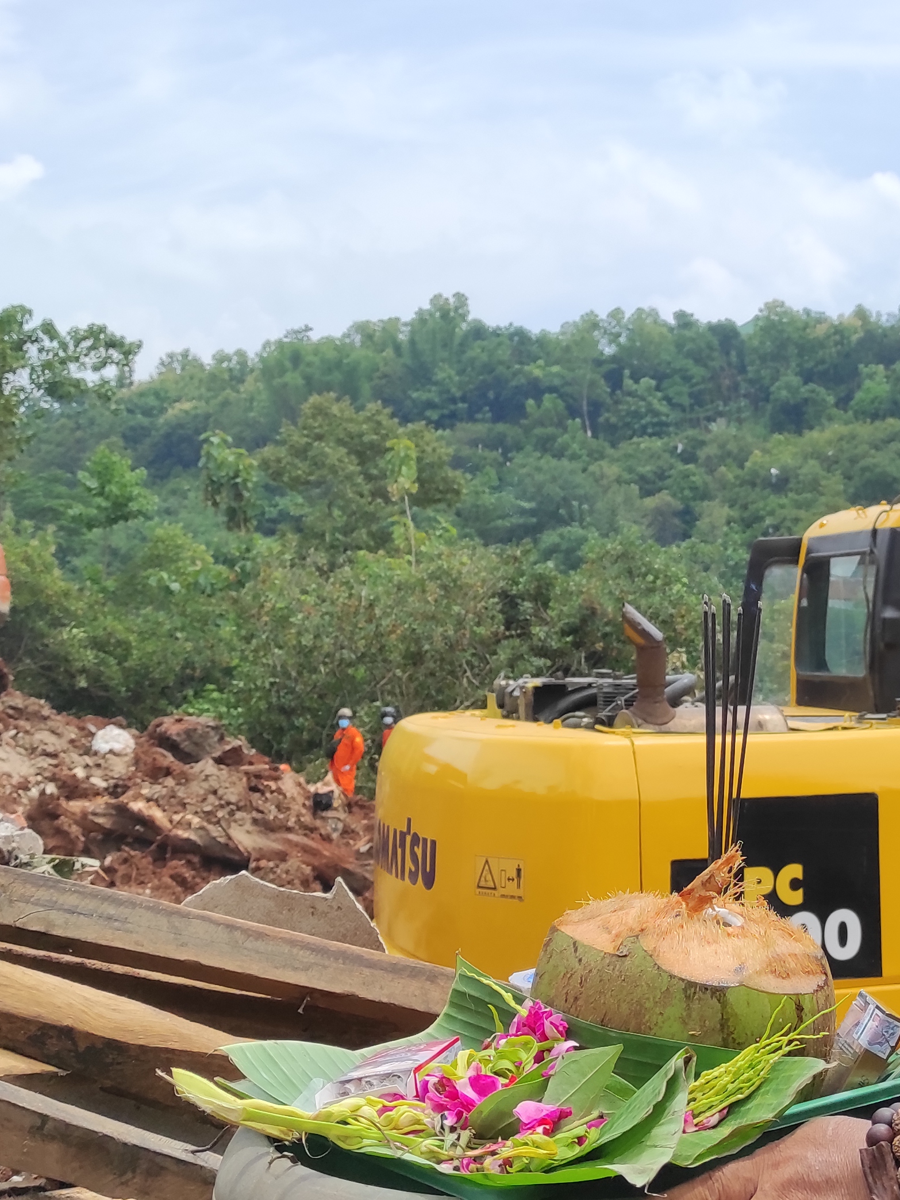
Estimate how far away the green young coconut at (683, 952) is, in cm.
190.3
